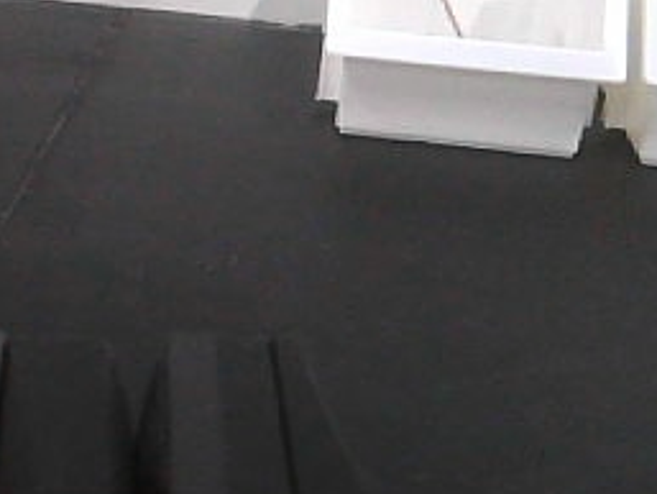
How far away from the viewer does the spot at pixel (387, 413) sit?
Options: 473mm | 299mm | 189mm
473mm
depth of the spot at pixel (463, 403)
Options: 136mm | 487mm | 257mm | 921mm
487mm
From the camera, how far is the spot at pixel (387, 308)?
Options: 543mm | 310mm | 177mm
543mm
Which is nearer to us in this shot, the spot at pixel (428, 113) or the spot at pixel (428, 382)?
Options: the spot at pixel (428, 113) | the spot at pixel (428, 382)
the spot at pixel (428, 382)
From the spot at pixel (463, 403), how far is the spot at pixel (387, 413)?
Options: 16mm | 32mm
32mm
